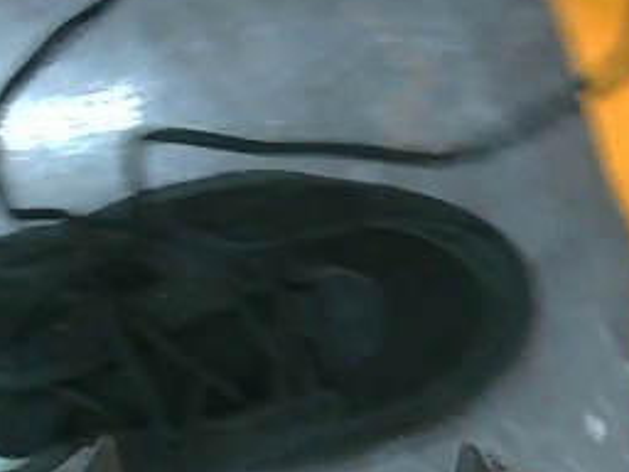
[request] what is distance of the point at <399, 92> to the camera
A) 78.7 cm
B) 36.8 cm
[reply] B) 36.8 cm
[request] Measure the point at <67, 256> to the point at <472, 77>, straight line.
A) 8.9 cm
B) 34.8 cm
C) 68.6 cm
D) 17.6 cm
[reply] D) 17.6 cm
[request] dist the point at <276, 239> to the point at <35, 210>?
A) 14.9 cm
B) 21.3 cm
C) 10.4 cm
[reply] C) 10.4 cm
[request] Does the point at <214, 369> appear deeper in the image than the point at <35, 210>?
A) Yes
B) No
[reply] B) No
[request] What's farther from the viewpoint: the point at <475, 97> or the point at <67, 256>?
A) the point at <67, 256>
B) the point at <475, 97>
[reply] B) the point at <475, 97>
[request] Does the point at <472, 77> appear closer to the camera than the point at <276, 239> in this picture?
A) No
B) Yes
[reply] A) No
